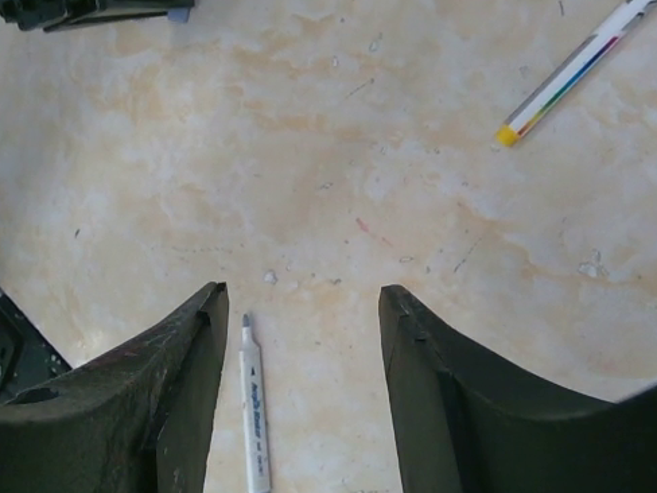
Operator: What's the depth of point <630, 272> in this frame?
Robot: 231 mm.
Operator: Point <364, 391> to point <338, 466>, how far?
Robot: 48 mm.
Operator: Distance of point <420, 430> from the lens?
Robot: 98 mm.
Operator: what depth is point <364, 391> at
Robot: 293 mm.
Operator: Camera distance of point <345, 194>?
Robot: 292 mm.
Operator: Does point <173, 297> appear closer to the camera than point <338, 466> in this picture? (Y/N)
Robot: N.
Operator: How far away from the viewer does point <166, 12> sit?
Robot: 333 mm.
Operator: Please compute the straight-line distance between point <166, 12> and point <630, 272>.
Robot: 306 mm.
